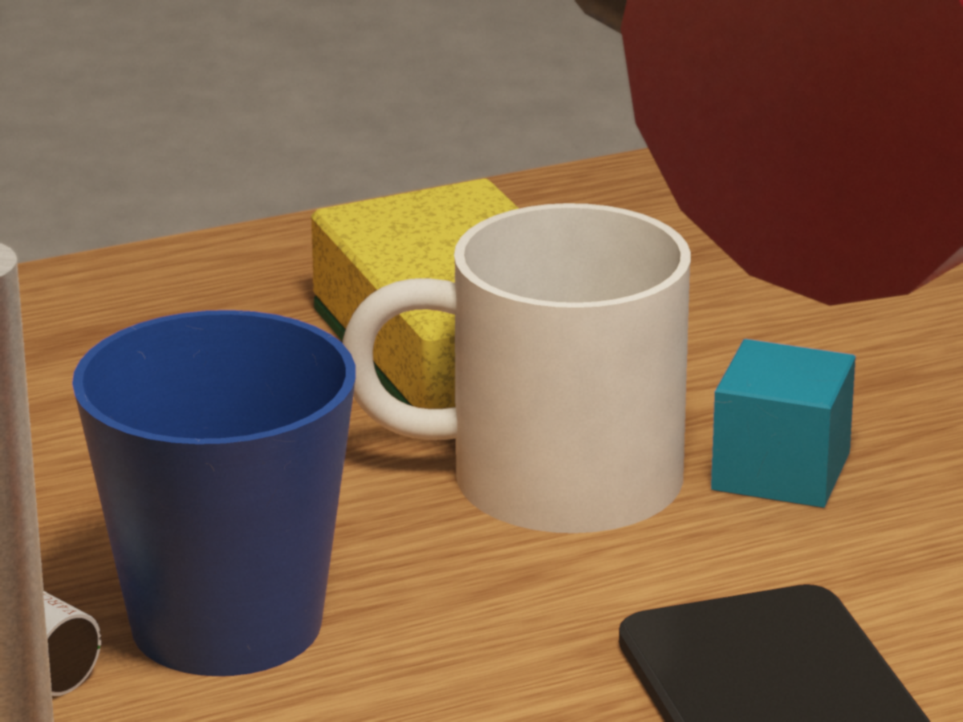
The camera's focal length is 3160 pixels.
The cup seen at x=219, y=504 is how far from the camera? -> 900 mm
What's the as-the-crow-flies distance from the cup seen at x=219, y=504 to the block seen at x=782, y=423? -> 206 mm
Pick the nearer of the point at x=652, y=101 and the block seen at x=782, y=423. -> The point at x=652, y=101
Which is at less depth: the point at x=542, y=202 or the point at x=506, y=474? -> The point at x=506, y=474
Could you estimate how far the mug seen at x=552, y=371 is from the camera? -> 984 mm
